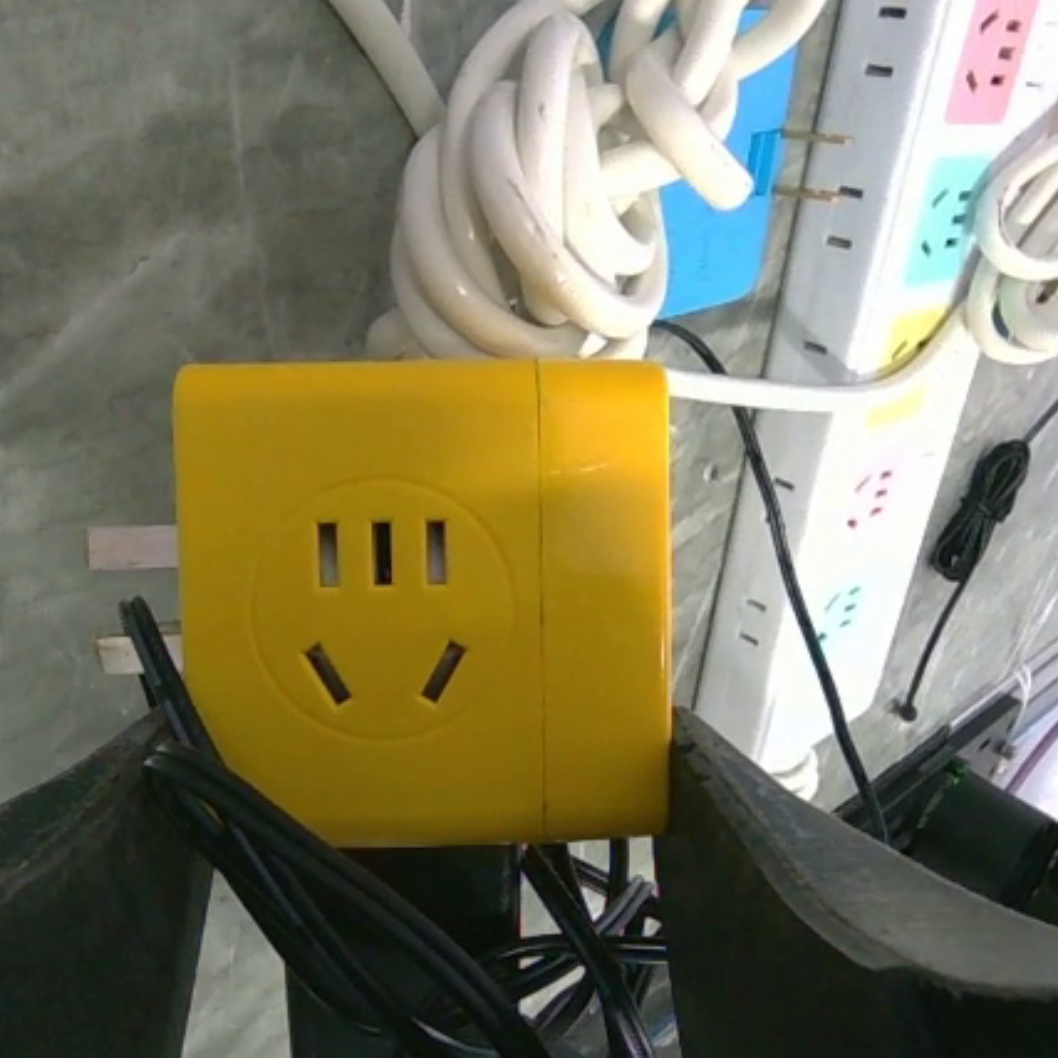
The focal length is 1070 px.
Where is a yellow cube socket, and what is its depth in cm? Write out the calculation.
Position in the image: (422, 501)
Edge pixels: (182, 604), (667, 604)
Span in pixels = 667 − 182 = 485 px
Actual span ≈ 5.5 cm
Depth = focal length × actual span ÷ span in pixels = 1070 × 5.5 ÷ 485 = 12.1 cm
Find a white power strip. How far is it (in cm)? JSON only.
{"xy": [947, 73], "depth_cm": 26.1}
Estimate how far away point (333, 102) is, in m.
0.19
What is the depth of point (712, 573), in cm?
34.9
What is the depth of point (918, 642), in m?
0.50
